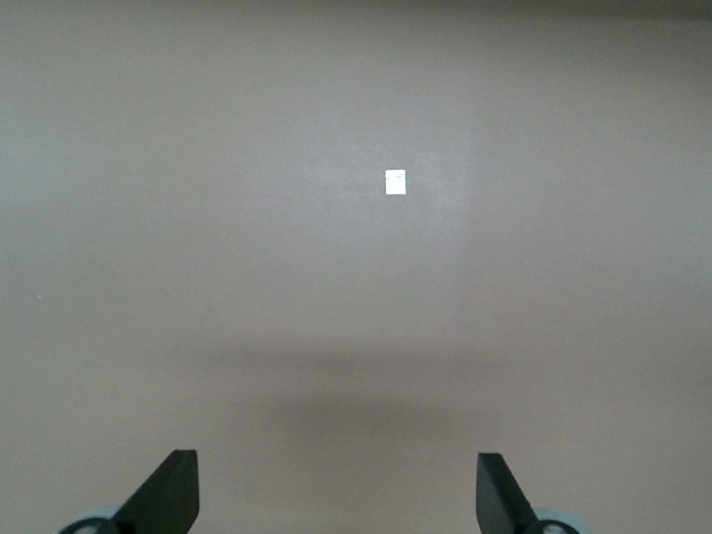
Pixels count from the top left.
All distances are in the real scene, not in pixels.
Distance of point (399,100) relative to point (11,214)? I'd say 51.4 centimeters.
Distance of point (376,138) relative to point (237,60)? I'd say 19.5 centimeters.
Distance of point (441,499) relative to point (233,395)? I'd say 30.5 centimeters.
